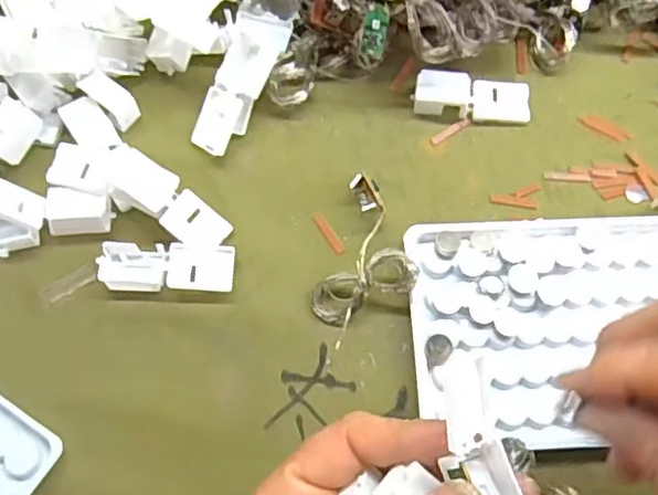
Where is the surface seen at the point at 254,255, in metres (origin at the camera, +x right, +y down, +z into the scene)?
(-0.033, 0.004, 0.287)

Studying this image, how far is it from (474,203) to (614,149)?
0.073m

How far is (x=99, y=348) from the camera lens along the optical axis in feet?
0.890

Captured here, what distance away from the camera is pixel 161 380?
0.877 feet

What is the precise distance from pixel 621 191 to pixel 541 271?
6.3 centimetres

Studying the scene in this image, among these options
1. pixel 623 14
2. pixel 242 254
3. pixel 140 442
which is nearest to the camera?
pixel 140 442

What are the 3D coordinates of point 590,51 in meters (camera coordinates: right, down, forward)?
(0.130, -0.098, 0.328)

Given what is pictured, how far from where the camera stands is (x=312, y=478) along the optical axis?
0.218 metres

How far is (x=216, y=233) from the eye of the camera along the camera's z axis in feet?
0.933

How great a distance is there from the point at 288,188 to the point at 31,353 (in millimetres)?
128

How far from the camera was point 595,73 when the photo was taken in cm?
32.3

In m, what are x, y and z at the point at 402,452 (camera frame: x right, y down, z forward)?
(0.024, 0.066, 0.211)

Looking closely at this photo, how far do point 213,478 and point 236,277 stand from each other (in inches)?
3.21

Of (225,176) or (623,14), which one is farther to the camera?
(623,14)

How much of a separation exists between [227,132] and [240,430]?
0.425 ft

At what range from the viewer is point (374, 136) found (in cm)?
31.0

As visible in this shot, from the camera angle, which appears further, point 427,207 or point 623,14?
point 623,14

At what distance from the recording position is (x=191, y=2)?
0.978 feet

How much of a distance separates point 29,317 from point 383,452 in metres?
0.161

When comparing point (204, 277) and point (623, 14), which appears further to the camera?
point (623, 14)

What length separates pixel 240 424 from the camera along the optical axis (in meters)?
0.265

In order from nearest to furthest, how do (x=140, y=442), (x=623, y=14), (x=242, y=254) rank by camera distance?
(x=140, y=442)
(x=242, y=254)
(x=623, y=14)

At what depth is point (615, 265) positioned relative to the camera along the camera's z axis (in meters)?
0.284
